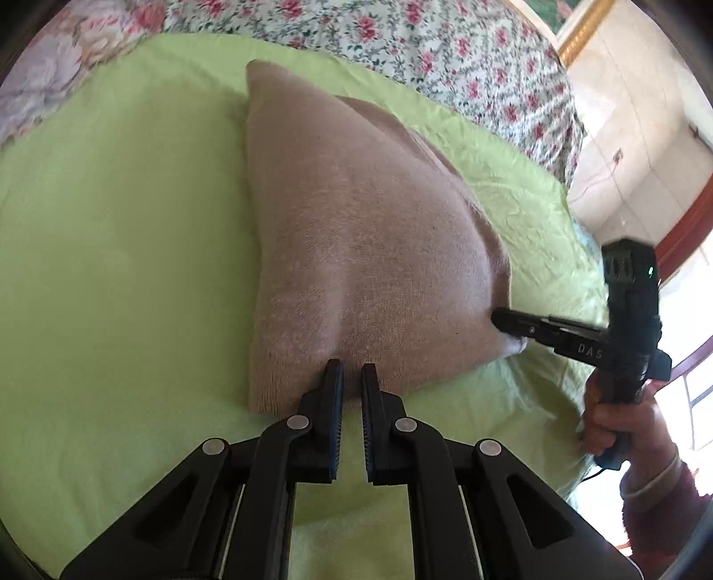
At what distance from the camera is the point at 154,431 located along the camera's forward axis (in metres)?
0.074

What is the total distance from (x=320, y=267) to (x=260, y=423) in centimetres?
7.2

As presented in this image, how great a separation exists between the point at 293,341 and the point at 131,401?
74 mm

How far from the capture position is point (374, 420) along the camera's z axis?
83 millimetres

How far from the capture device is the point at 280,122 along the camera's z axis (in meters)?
0.145

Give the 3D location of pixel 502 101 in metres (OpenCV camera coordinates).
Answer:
(0.376, -0.494, 0.472)

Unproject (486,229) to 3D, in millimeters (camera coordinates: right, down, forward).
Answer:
(115, -59, 210)

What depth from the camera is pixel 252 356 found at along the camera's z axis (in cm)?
10.5

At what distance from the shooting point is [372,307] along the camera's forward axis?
0.135 meters

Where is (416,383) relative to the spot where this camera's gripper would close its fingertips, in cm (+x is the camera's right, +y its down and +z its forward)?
(3.5, 1.1, 1.0)

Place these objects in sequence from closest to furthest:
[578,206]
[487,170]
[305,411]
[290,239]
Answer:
[305,411] → [290,239] → [487,170] → [578,206]

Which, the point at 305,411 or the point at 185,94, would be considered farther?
the point at 185,94

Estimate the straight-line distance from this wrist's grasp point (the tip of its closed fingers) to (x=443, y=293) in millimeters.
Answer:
75

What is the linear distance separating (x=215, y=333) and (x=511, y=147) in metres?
0.762

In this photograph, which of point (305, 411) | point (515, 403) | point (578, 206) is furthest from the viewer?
point (578, 206)

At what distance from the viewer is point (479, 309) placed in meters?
0.181

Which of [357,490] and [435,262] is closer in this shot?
[357,490]

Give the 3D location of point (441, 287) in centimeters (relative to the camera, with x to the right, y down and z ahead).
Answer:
(5.5, -0.7, 16.2)

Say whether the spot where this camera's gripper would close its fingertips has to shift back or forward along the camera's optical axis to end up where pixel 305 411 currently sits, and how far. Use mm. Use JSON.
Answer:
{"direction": "back", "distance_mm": 43}

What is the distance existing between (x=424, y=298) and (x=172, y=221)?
15.1cm

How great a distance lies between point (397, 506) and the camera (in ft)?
0.319

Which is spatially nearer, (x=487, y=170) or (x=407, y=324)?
(x=407, y=324)

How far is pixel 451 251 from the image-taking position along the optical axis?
0.174 m

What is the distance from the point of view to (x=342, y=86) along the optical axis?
31.9 cm

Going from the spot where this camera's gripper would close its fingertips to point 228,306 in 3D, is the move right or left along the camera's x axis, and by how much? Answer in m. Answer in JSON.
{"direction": "left", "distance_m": 0.057}

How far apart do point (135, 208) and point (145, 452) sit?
0.131 metres

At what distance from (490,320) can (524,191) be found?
49.0 centimetres
